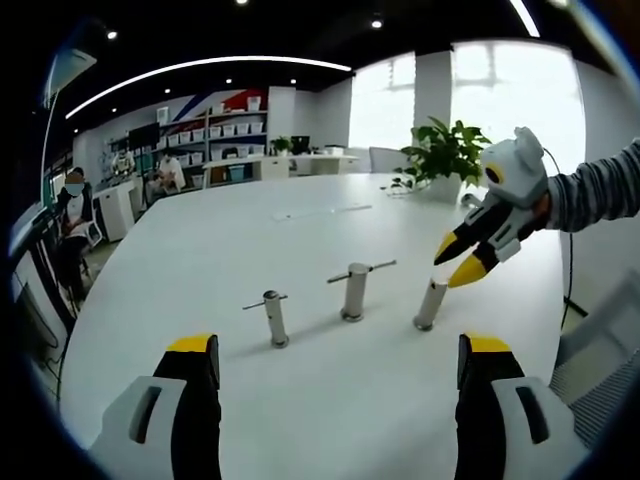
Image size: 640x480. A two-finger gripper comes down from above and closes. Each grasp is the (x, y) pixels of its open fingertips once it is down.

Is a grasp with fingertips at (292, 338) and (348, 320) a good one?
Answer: No

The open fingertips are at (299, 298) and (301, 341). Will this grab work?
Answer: No

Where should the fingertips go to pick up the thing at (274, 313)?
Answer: [[251, 316], [305, 320]]

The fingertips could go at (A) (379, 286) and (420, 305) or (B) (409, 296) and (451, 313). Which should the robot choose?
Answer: B

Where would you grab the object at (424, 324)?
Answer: [[417, 308], [445, 301]]

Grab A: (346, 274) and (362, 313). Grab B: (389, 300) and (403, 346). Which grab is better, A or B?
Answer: A

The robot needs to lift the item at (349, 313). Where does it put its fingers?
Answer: [[315, 304], [371, 284]]

